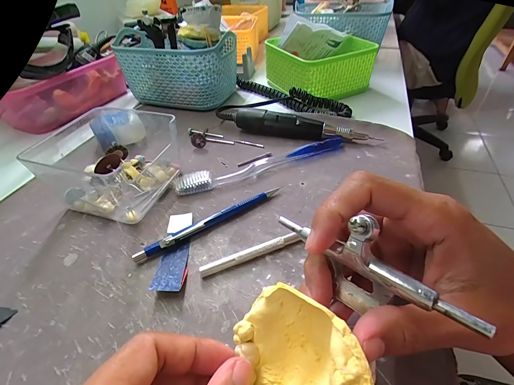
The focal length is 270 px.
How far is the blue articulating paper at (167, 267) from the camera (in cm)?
20.2
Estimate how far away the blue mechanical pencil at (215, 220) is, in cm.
23.1
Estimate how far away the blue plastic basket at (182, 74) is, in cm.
40.1
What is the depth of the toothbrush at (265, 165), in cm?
28.7
